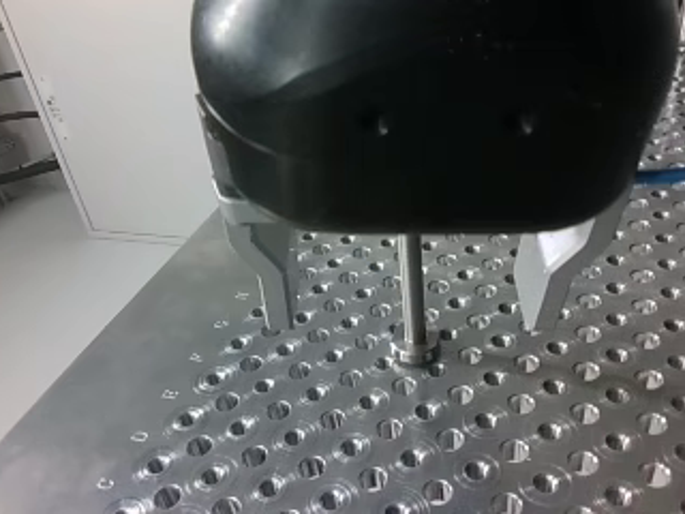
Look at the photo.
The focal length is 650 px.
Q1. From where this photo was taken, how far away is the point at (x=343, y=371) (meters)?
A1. 0.239

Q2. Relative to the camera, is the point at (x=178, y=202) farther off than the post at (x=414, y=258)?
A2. Yep

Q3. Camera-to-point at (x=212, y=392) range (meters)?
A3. 0.238

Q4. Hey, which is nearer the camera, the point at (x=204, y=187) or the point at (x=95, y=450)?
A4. point at (x=95, y=450)

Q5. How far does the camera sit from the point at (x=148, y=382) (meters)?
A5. 0.247

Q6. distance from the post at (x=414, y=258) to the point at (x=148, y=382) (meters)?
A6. 0.112

